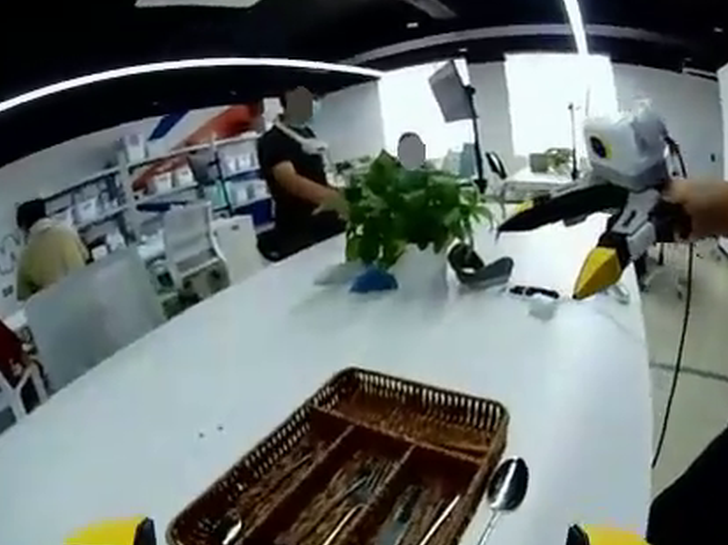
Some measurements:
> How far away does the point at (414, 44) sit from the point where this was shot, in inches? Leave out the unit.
183.8
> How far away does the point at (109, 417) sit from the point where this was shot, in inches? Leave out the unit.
22.1
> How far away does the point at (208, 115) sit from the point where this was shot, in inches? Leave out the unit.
194.0
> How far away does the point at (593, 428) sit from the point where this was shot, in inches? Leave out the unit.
15.3
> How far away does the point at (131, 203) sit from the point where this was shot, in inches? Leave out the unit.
159.7
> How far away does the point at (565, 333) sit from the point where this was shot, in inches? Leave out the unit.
24.4
